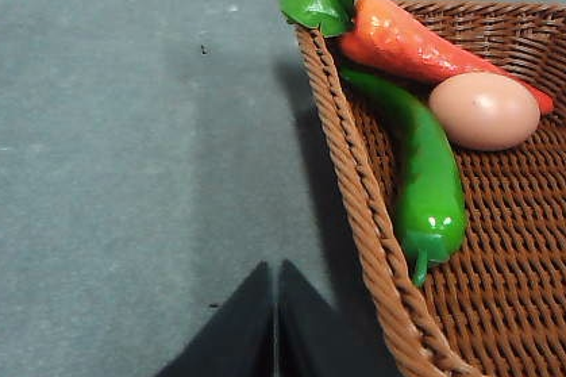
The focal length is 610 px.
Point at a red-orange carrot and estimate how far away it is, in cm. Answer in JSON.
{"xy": [388, 38], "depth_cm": 35.6}
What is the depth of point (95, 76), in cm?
42.6
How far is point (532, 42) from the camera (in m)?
0.413
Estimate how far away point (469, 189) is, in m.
0.323
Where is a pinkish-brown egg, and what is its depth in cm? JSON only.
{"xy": [486, 110], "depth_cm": 33.0}
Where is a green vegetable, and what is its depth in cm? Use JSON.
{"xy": [312, 2], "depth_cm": 35.5}
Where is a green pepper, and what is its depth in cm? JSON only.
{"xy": [430, 216], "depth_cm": 25.9}
